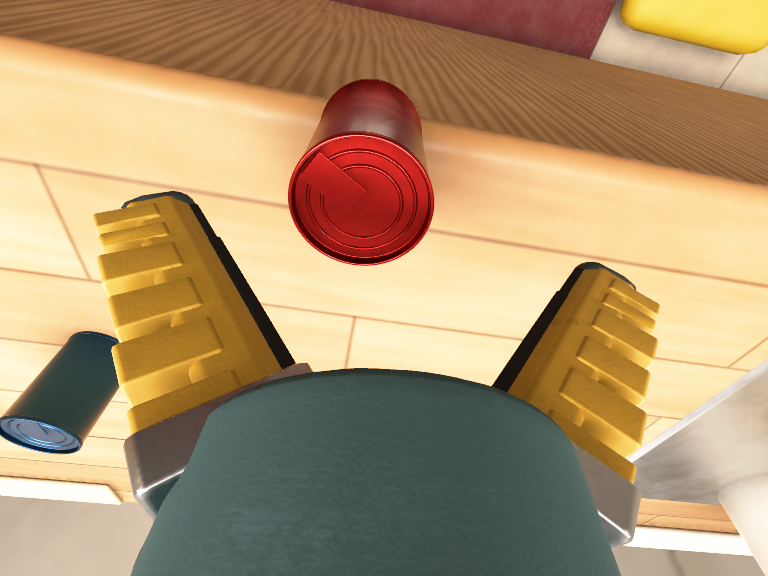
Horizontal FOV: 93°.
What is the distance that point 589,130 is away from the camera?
36.7cm

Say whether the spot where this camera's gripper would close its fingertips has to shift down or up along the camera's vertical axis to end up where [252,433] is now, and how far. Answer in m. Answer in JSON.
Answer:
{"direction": "down", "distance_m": 0.024}

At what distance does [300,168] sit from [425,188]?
51 mm

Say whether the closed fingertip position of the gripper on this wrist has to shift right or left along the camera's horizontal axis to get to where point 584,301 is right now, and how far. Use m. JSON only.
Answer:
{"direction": "right", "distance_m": 0.051}

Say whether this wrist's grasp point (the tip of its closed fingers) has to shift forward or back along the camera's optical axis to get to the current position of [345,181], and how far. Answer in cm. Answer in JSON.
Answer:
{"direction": "forward", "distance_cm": 2.9}

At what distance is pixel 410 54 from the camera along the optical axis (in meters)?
0.517

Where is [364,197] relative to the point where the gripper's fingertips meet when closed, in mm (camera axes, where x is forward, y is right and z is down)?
(35, -10, -32)

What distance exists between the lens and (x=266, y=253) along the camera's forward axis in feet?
0.920

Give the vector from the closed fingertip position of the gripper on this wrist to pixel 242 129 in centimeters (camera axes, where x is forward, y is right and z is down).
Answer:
(10.1, -8.7, -8.9)

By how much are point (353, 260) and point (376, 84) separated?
99 millimetres

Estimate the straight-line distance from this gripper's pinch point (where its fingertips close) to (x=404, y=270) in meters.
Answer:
0.172

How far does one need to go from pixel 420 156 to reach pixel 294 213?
2.31 inches

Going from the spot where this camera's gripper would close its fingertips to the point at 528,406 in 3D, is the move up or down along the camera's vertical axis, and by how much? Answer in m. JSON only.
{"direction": "down", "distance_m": 0.023}

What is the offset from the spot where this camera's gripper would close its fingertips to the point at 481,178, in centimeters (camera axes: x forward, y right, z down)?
(11.9, 6.3, -6.5)

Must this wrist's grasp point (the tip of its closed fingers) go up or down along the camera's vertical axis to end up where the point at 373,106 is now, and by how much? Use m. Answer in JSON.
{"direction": "up", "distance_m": 0.075}

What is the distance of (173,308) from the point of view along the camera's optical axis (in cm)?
6.9

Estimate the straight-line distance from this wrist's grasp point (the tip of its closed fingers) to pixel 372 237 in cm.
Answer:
5.1

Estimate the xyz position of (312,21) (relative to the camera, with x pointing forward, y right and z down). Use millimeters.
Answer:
(587, -116, -432)

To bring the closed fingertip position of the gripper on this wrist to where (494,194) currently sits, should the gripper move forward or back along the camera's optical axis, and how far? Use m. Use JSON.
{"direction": "forward", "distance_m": 0.126}

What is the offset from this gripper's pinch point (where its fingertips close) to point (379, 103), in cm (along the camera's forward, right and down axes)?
(5.0, -0.3, -7.9)
